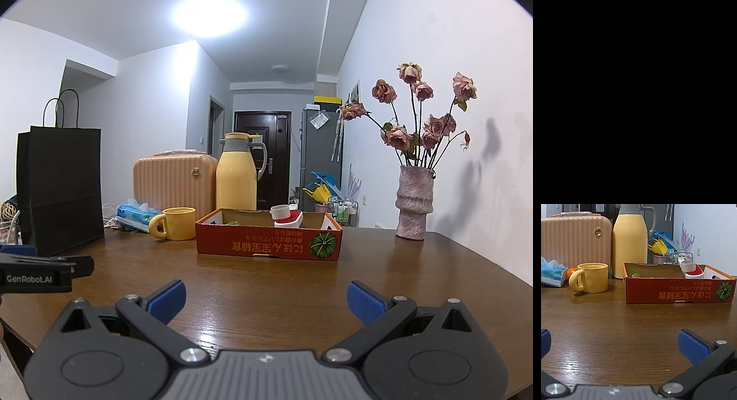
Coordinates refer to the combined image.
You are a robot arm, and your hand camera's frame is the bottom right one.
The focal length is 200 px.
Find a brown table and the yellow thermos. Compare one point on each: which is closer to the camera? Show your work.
Brown table: pixel (605, 319), depth ≈ 43.3 cm
Yellow thermos: pixel (630, 239), depth ≈ 73.1 cm
Comparison: 43.3 < 73.1
Answer: brown table
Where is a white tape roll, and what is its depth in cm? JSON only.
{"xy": [687, 264], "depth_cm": 54.4}
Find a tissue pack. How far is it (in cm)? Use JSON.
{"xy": [544, 273], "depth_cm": 63.4}
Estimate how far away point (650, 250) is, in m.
3.21
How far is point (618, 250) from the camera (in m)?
0.75
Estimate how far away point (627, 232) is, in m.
0.73
